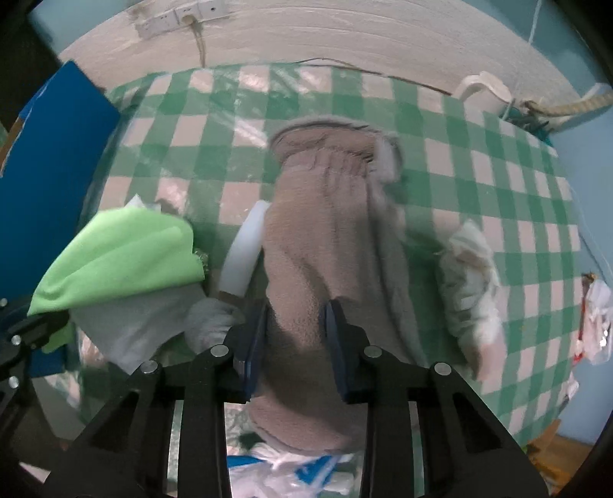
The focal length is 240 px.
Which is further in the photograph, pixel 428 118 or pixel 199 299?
pixel 428 118

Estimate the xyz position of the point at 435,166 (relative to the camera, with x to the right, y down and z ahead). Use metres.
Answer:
(0.126, -0.074, 0.178)

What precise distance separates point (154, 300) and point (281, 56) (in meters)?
0.802

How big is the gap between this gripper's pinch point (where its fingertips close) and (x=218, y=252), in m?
0.076

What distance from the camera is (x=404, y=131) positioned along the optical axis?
18.0 centimetres

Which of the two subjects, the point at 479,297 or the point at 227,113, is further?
the point at 227,113

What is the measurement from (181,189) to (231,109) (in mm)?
85

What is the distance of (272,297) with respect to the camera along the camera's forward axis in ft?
0.371

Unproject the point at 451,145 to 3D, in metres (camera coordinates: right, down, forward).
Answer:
(0.150, -0.100, 0.178)

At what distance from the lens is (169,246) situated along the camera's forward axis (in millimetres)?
133

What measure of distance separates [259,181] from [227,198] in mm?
28

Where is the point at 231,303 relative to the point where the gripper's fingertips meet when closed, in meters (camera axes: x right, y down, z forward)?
(-0.047, 0.002, 0.030)

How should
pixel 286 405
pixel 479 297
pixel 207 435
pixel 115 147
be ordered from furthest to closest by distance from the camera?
pixel 115 147
pixel 479 297
pixel 286 405
pixel 207 435

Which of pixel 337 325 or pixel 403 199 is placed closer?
pixel 337 325

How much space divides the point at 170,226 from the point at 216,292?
0.056 metres

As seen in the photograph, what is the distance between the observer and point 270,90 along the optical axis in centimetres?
18.2

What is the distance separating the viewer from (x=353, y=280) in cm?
11.8

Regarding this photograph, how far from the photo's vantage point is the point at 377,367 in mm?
68

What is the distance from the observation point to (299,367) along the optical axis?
102 millimetres

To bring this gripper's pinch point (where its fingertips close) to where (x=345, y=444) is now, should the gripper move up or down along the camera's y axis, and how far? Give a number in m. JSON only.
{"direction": "down", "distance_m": 0.068}

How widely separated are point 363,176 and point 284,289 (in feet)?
0.247

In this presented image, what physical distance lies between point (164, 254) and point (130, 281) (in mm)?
28

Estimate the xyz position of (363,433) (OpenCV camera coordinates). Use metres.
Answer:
(0.035, 0.098, 0.093)

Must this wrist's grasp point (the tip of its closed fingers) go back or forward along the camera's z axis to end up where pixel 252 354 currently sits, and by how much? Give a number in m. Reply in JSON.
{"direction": "back", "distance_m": 0.053}

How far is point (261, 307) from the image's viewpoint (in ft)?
0.349

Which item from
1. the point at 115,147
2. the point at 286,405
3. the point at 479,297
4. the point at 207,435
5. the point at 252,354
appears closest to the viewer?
the point at 207,435

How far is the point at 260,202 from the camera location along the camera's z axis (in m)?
0.164
